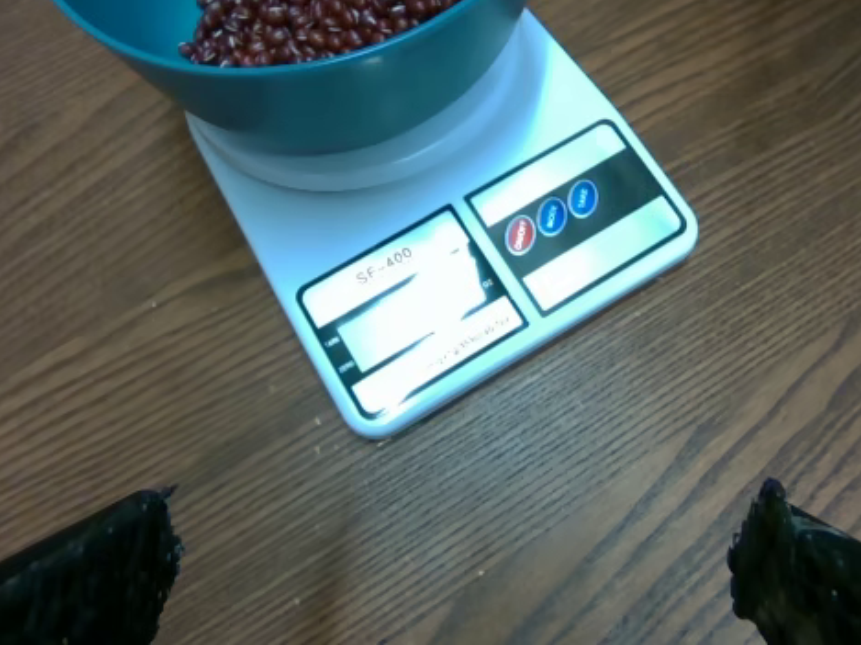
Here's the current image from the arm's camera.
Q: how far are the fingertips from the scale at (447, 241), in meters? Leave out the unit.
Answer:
0.145
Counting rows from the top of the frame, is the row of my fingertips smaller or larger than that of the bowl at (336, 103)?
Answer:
larger
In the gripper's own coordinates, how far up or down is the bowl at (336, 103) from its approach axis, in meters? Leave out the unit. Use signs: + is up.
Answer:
0.052
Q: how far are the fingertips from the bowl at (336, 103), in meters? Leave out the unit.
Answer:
0.127
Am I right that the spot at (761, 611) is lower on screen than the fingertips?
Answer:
yes
